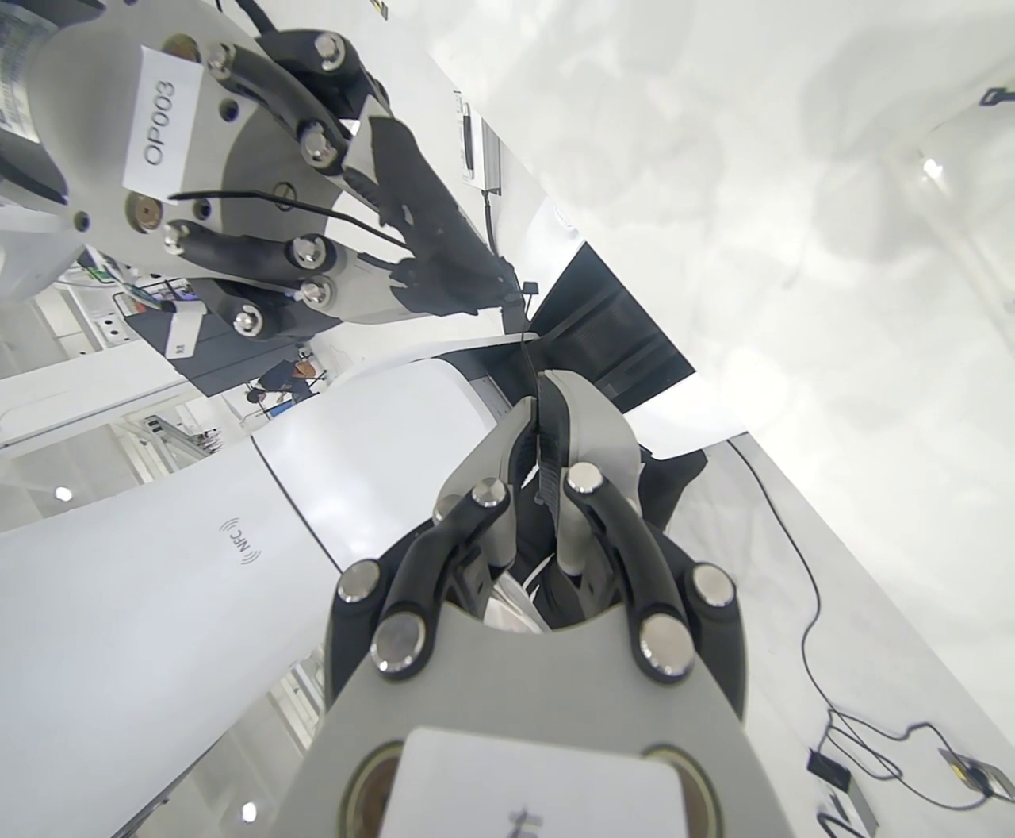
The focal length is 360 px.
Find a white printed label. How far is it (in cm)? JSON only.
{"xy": [456, 784], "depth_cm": 4.5}
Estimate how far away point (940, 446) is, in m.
0.18
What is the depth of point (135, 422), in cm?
514.1
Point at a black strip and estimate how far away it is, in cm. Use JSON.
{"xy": [251, 437], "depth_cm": 33.0}
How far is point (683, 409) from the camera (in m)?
0.66
